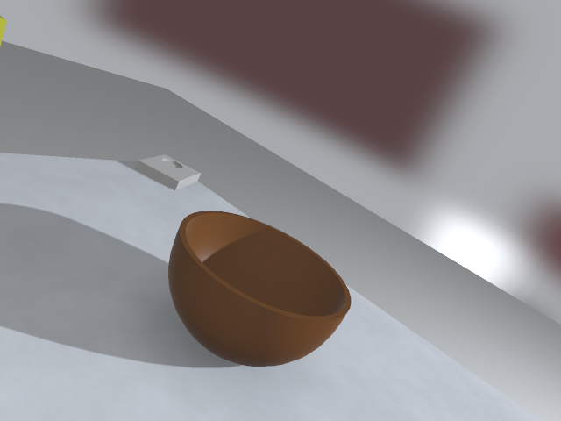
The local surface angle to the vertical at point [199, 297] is 6 deg.
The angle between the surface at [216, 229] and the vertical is 5 deg.
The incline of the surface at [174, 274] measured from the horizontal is 81 deg.
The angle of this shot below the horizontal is 16 deg.
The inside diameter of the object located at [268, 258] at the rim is 4.8 inches.
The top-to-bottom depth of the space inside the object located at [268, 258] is 2.3 inches.
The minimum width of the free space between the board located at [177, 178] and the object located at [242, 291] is 7.7 inches.
